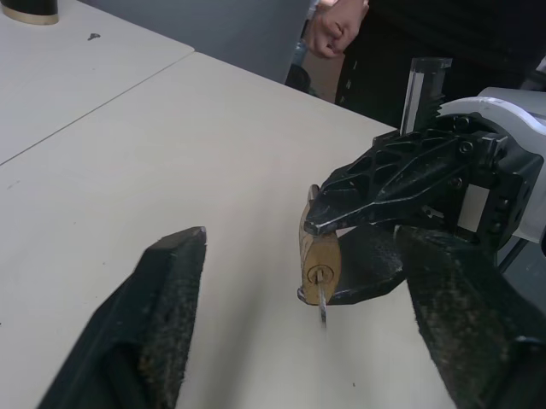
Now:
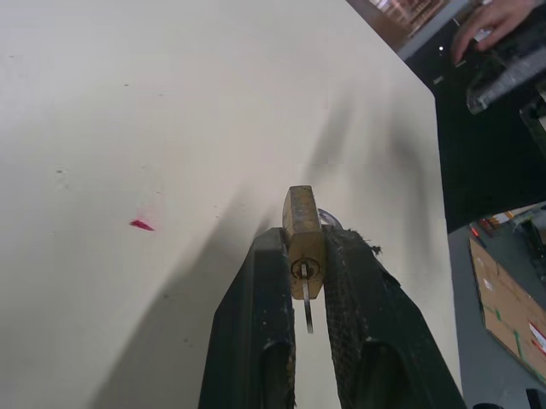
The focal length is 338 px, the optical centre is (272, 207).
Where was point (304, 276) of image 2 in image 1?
on the gripper
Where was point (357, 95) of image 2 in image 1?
hidden
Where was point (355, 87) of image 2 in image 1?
hidden
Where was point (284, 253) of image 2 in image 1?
on the gripper
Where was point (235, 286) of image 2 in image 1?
on the gripper
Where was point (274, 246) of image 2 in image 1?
on the gripper
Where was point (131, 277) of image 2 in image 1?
out of view
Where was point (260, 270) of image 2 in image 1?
on the gripper
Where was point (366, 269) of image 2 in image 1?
on the gripper
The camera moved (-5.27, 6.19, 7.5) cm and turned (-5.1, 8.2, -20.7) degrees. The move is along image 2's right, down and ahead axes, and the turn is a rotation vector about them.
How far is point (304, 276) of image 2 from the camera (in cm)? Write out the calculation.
In image 1: it moves with the camera, so can't triangulate
Estimated depth ≈ 9.3 cm
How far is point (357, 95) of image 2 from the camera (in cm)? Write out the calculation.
In image 1: hidden, so can't triangulate
Estimated depth ≈ 30.6 cm
